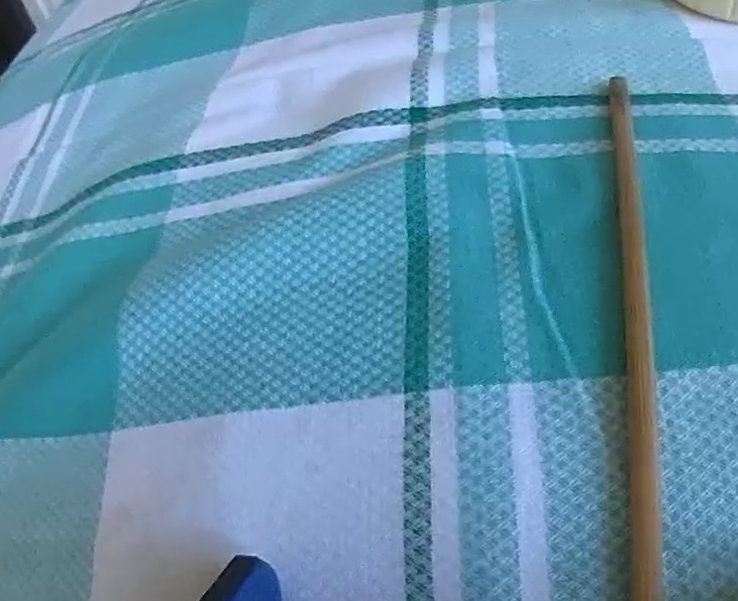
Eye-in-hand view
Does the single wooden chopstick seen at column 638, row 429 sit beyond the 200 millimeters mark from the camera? No.
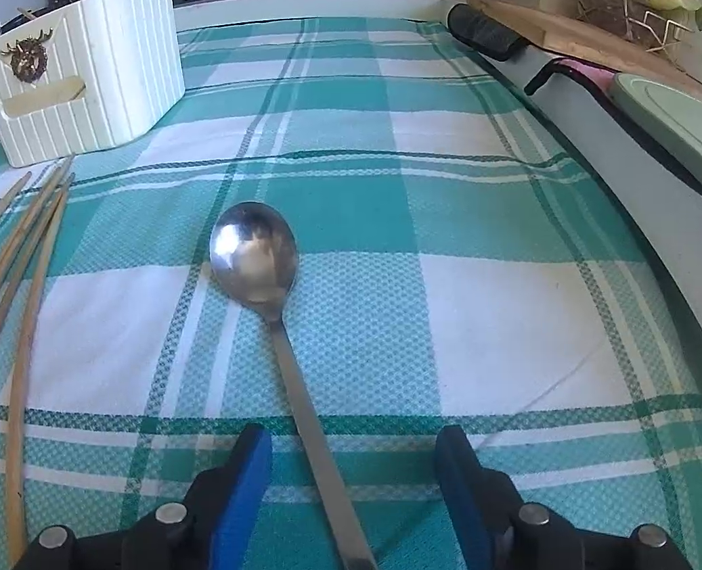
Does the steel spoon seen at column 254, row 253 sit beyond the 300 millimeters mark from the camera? No.
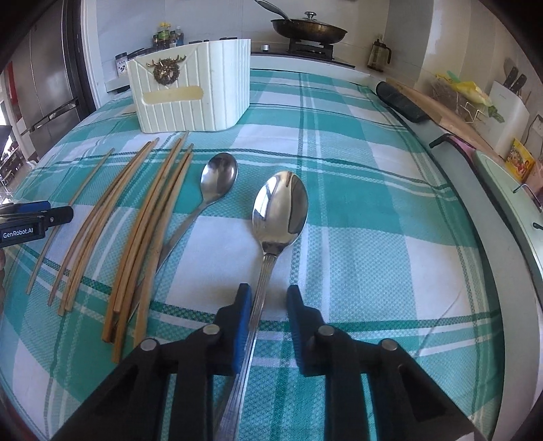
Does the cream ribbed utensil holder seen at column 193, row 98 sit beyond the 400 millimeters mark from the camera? No.
